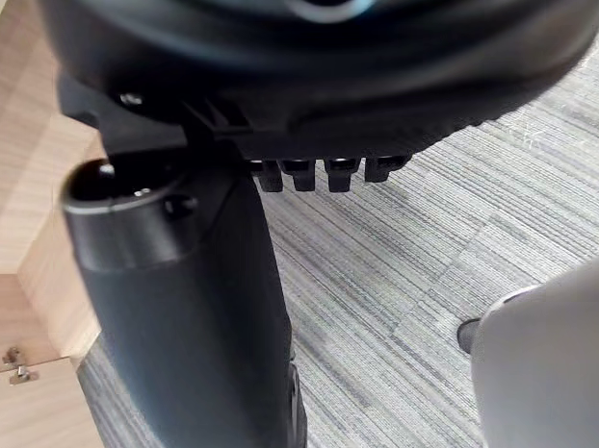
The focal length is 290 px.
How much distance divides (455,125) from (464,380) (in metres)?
0.607

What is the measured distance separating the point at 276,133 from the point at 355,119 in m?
0.018

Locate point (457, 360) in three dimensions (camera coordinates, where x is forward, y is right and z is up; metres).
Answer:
(0.527, 0.292, -0.253)

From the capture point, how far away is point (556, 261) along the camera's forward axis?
1.634ft

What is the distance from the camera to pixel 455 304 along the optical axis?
0.542 m

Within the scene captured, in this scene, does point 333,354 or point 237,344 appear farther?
point 333,354

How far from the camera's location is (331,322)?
24.42 inches

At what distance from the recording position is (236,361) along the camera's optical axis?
0.205ft

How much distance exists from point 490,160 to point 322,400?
23.43 inches

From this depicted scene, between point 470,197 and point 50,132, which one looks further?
point 50,132

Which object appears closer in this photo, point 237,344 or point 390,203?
point 237,344

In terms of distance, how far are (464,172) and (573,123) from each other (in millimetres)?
203

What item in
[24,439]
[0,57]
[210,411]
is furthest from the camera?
[24,439]

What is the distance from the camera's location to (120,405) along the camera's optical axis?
79.7 cm

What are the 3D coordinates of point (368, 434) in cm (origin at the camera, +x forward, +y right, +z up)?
(56.3, 13.6, -41.5)

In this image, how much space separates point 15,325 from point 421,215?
107.0 centimetres

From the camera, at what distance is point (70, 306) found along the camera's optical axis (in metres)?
0.837

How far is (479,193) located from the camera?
0.561m

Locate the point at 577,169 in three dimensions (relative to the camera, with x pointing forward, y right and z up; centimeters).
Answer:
(51.2, 50.2, 9.8)

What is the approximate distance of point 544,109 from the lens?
21.52 inches

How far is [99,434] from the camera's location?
0.738 meters

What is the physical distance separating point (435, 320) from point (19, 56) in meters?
0.914

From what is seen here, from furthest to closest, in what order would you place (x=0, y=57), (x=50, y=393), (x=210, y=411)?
1. (x=50, y=393)
2. (x=0, y=57)
3. (x=210, y=411)
